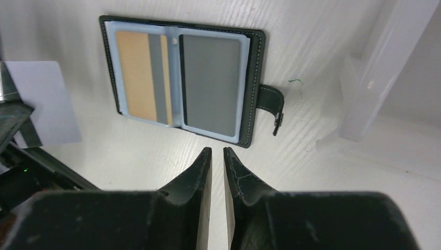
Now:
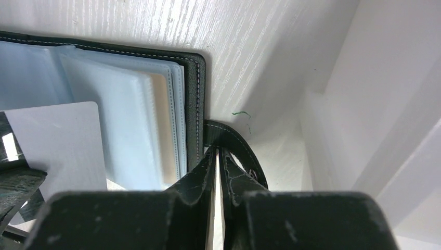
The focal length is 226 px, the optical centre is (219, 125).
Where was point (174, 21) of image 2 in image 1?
[255, 9]
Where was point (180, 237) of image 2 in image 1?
on the gripper
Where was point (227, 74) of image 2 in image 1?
[288, 49]
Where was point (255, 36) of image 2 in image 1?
[312, 19]
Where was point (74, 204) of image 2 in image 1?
on the gripper
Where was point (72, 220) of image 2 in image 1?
on the gripper
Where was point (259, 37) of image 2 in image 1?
[315, 20]
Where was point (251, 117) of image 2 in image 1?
[303, 85]
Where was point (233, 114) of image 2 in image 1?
[288, 81]
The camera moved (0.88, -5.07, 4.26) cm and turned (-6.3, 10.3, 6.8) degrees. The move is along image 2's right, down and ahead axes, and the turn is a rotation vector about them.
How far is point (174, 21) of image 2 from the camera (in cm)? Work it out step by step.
Match in image 1: (255, 9)
Lens distortion: small
With the camera's turn undone = (255, 9) rotated by (6.3, -10.3, -6.8) degrees = (199, -25)
Parallax in y = -25 - 21 = -46 px
Pixels from centre = -25 - 125 = -150 px
Depth = (focal length * move down - pixels from centre * move ahead) / parallax = (226 * (-5.07) - (-150) * 4.26) / (-46) = (-1145.82 - (-639)) / (-46) = -506.82 / (-46) = 11.0 cm
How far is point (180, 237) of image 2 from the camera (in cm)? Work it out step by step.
Match in image 1: it moves with the camera, so can't triangulate
Depth ~ 3.7 cm
